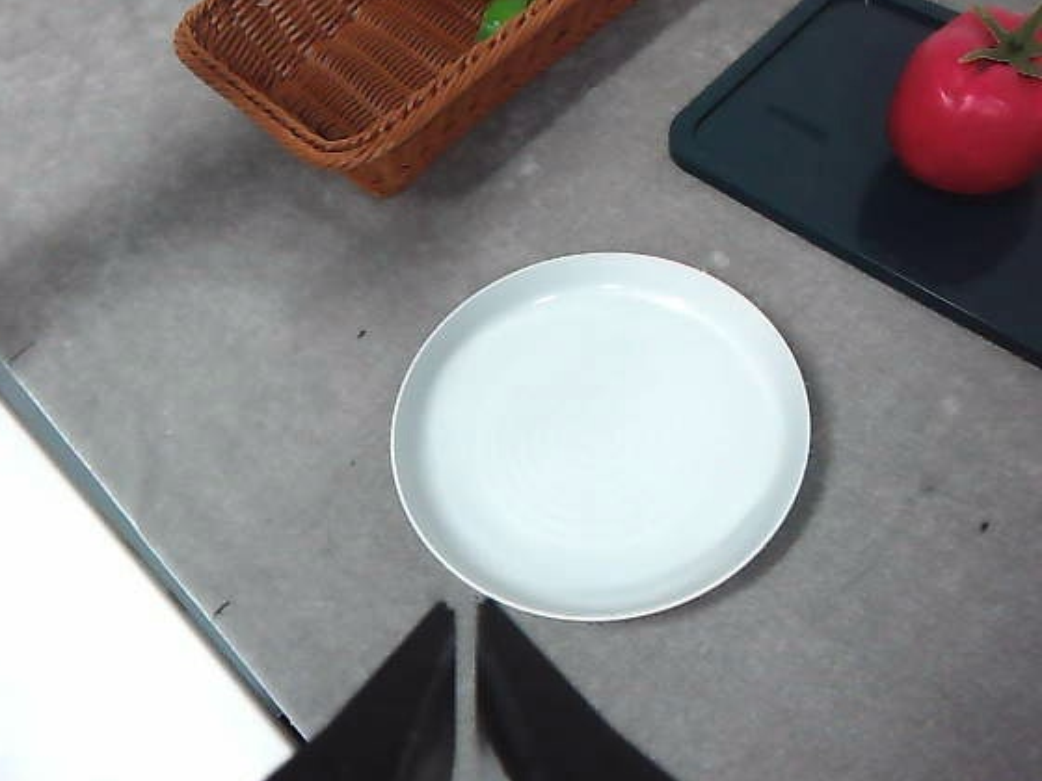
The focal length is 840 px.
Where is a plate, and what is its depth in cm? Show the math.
Pixel: (600, 432)
Edge pixels: (391, 437), (810, 437)
Apparent size = 810 - 391 = 419 px
Real size ≈ 18.7 cm
Distance from the camera = focal length × real size / apparent size = 840 × 18.7 / 419 = 37.5 cm
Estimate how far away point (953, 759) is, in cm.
30.5
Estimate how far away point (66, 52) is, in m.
0.639
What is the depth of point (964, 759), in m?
0.304
